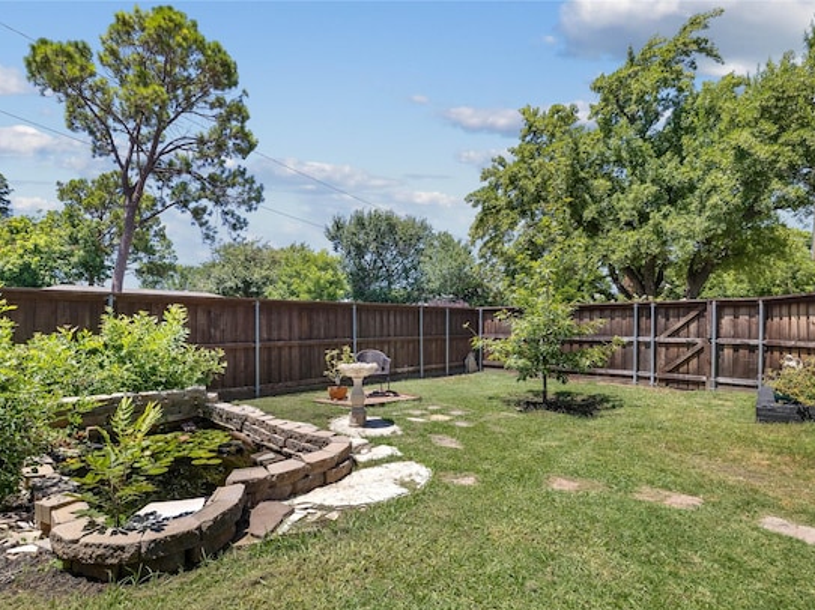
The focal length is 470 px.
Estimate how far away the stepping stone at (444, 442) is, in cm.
488.3
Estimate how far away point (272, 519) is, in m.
2.94
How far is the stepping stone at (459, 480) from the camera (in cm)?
370.0
